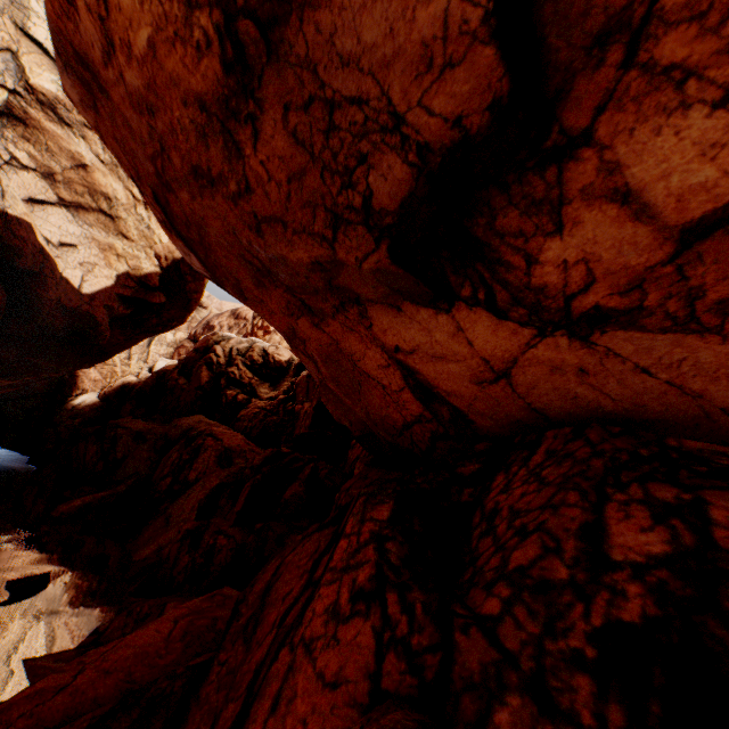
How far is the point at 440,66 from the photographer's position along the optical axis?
4016mm

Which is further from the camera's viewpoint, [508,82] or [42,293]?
[42,293]

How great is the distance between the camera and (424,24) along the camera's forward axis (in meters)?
3.86

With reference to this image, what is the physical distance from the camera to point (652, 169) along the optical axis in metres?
3.81

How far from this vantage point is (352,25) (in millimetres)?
4340

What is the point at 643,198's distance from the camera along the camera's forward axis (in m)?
4.01

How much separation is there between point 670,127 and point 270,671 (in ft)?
25.2

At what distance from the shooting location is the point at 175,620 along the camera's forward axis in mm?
10672

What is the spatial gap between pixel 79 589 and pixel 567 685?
67.0 feet

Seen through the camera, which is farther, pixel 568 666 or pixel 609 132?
pixel 609 132

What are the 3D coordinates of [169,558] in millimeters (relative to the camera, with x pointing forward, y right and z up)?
(16938, -9077, -9025)

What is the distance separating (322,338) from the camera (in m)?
9.48

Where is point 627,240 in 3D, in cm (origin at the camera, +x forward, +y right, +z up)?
(436, 314, 148)

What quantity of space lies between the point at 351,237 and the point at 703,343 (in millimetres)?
5145

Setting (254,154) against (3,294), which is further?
(3,294)

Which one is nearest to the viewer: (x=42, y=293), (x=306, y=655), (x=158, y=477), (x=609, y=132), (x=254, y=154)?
(x=609, y=132)

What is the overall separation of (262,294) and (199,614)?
9744 mm

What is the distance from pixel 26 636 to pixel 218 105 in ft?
56.9

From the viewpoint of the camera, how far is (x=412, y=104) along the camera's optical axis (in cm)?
434

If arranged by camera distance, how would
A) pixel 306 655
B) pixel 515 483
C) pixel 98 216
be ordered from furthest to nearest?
pixel 98 216 → pixel 515 483 → pixel 306 655

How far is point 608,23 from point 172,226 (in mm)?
8524

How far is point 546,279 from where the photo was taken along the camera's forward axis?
202 inches

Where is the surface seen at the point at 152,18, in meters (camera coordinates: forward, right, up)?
(5.57, -3.25, 5.29)
